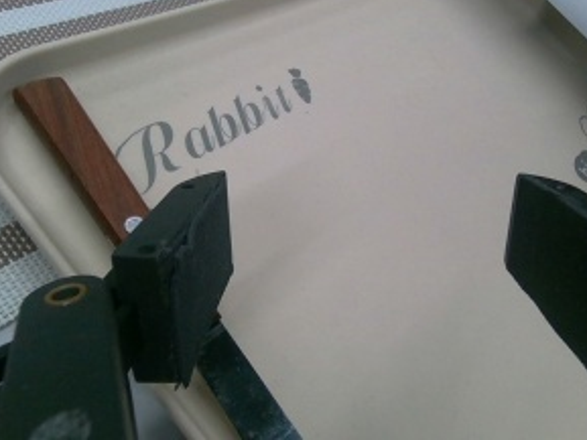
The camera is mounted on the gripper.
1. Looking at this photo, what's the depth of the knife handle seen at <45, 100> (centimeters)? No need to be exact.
~14 cm.
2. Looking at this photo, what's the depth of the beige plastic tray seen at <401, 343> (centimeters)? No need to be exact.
~16 cm.
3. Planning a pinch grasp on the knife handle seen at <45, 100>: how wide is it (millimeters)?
~14 mm.
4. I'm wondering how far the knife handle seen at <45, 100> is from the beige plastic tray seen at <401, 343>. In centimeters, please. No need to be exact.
~15 cm.
